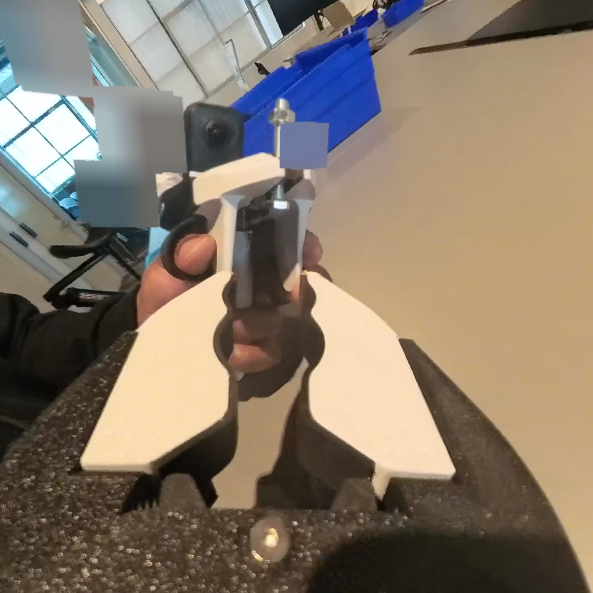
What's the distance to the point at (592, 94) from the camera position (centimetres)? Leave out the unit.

30.5

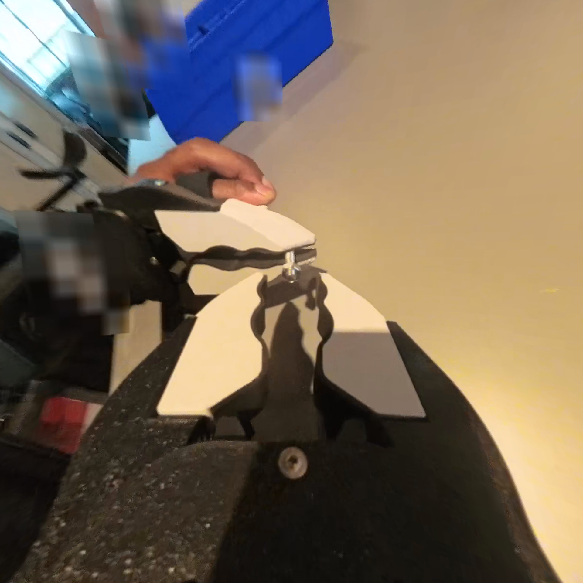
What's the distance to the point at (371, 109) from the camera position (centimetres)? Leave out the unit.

26.9

